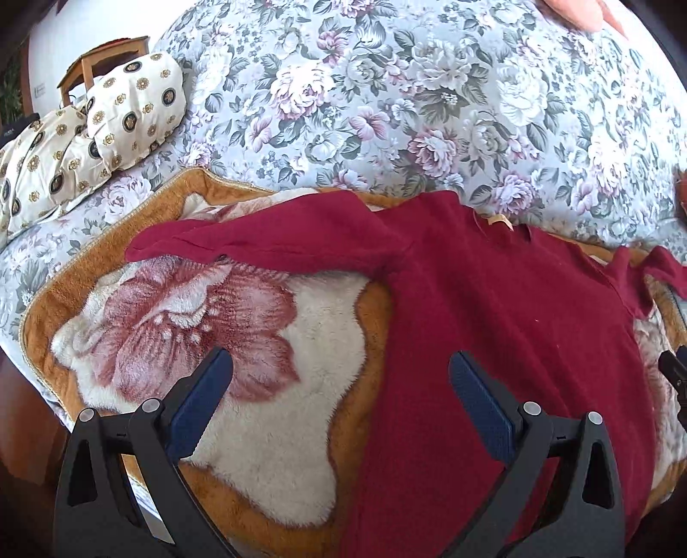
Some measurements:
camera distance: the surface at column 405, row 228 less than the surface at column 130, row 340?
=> no
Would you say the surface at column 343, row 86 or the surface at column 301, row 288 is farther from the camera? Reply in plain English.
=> The surface at column 343, row 86, it's more distant.
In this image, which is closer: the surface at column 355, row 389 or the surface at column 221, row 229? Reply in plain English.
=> I'd say the surface at column 355, row 389.
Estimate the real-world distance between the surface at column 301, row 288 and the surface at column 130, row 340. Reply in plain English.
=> I'd say 191 millimeters.
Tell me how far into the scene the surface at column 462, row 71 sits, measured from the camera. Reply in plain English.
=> Approximately 302 millimeters.
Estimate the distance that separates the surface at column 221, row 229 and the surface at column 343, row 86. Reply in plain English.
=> roughly 314 millimeters
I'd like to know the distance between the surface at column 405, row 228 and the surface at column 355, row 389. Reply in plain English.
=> About 204 millimeters.
